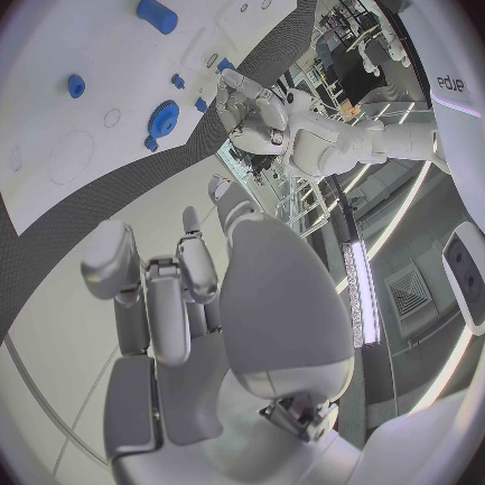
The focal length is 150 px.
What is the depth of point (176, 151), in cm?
39.5
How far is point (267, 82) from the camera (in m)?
0.46
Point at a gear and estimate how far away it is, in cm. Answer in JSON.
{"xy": [166, 118], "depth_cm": 20.8}
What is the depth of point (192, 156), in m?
0.54
